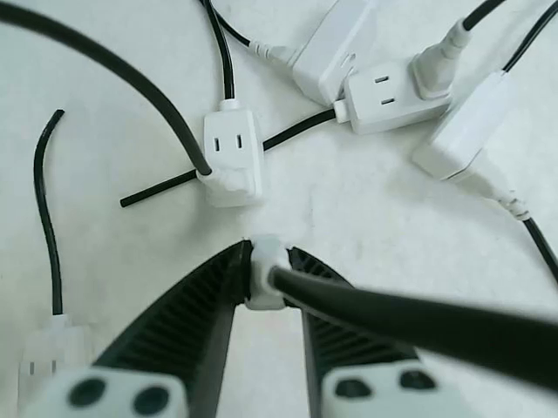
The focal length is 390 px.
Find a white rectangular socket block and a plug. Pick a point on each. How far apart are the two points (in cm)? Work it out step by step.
White rectangular socket block: at (382, 100), depth ≈ 20.1 cm
Plug: at (233, 150), depth ≈ 20.3 cm
Gap across the image ≈ 8.0 cm
Depth gap = 20.3 - 20.1 = 0.2 cm
Straight-line distance = √(gap across the image² + depth gap²) = √(8.0² + 0.2²) = 8.0 cm
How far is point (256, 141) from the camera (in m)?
0.205
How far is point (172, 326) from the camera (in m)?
0.095
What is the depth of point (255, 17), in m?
0.242
